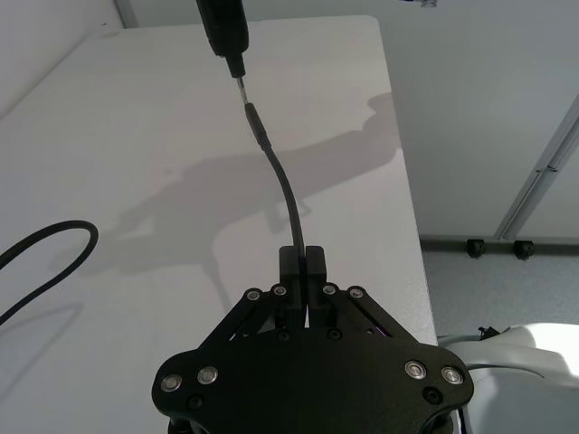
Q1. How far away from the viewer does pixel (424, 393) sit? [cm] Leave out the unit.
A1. 10.5

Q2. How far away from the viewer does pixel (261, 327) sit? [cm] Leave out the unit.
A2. 14.4

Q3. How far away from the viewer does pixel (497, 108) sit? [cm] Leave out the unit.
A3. 81.9

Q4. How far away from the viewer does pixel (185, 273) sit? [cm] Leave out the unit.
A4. 28.5

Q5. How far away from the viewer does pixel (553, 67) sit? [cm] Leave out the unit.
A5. 73.9

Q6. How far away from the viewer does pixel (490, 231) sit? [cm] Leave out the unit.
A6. 113.8

